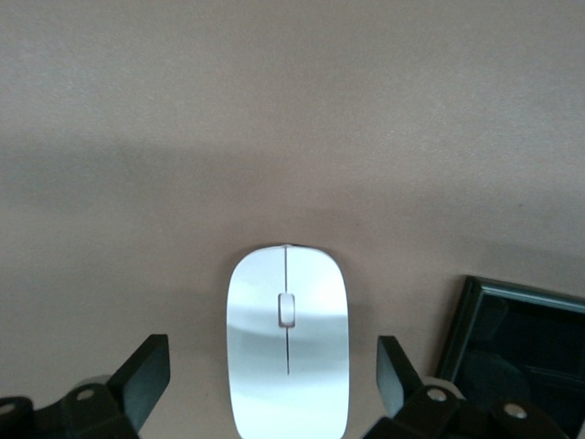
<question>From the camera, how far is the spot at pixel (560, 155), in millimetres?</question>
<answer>~162 millimetres</answer>
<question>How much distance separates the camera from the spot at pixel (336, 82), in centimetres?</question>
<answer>~15.8 centimetres</answer>
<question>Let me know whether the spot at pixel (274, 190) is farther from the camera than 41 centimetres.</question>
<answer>No</answer>
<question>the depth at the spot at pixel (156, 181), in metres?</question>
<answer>~0.167 metres</answer>
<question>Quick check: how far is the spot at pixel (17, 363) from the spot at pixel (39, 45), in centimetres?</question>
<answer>~15.8 centimetres</answer>
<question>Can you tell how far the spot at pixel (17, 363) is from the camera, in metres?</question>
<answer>~0.184 metres</answer>
